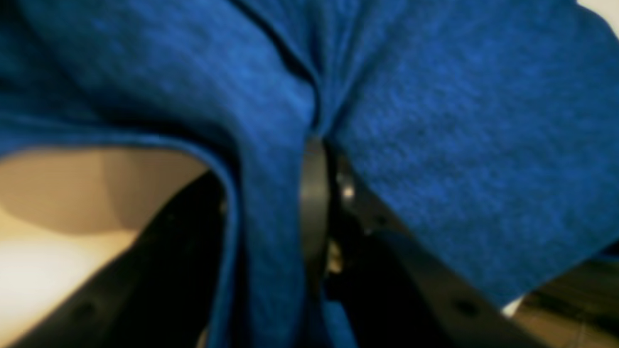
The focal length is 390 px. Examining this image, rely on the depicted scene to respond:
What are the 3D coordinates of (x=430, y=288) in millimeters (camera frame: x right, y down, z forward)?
(20, 20, 67)

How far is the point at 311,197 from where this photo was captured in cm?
9.2

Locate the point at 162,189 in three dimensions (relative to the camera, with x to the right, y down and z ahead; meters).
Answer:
(-0.049, 0.005, 0.124)

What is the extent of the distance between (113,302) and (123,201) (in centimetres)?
7.0

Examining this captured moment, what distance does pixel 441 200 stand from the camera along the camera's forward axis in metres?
0.134

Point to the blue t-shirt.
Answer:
(458,101)

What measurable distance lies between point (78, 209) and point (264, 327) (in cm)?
7.5

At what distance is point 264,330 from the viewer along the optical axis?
0.278 feet

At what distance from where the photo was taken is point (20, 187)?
113mm

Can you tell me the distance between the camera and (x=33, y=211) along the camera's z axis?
0.114m

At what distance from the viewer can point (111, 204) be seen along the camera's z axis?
120mm

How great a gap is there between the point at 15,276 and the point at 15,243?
1.1 centimetres

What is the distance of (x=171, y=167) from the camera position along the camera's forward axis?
125 millimetres

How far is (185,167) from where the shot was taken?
0.126 m
